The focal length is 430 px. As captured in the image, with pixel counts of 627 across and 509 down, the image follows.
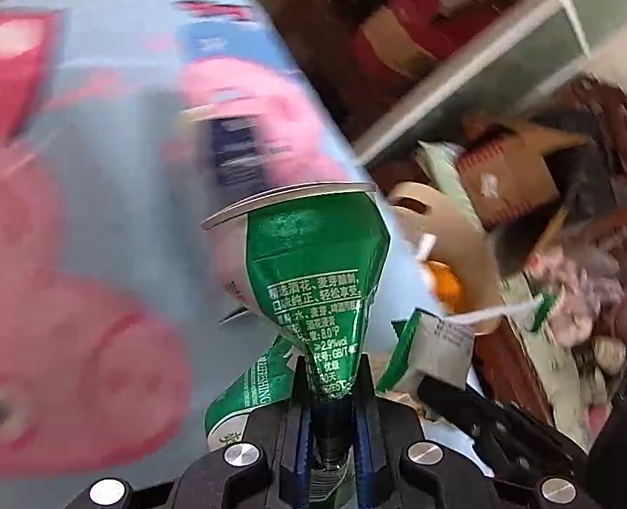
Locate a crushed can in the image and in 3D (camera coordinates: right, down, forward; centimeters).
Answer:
[315, 292], at (0.1, 0.9, 10.1)

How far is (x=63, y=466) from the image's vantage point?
0.160 metres

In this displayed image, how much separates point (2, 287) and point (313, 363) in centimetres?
17.8

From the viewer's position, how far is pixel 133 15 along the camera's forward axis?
322 millimetres

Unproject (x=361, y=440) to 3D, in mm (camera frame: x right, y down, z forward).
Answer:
(9, 36, 79)

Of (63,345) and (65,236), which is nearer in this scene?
(63,345)

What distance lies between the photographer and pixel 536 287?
1287mm

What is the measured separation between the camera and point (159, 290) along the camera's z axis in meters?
0.237

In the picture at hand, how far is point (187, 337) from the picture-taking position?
236 mm

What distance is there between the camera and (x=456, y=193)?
1216 mm

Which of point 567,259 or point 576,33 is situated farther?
point 567,259

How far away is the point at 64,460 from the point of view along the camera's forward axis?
0.532 ft

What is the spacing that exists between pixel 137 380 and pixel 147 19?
1.015ft

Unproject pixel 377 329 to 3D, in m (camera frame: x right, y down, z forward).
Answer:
(0.051, 0.059, 0.338)

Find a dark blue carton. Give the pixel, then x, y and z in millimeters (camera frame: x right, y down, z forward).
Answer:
(242, 152), at (-43, -61, 252)

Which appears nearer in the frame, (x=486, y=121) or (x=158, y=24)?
(x=158, y=24)

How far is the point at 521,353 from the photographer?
1123 mm

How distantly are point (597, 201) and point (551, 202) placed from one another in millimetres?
386

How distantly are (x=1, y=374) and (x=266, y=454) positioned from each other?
0.164 metres
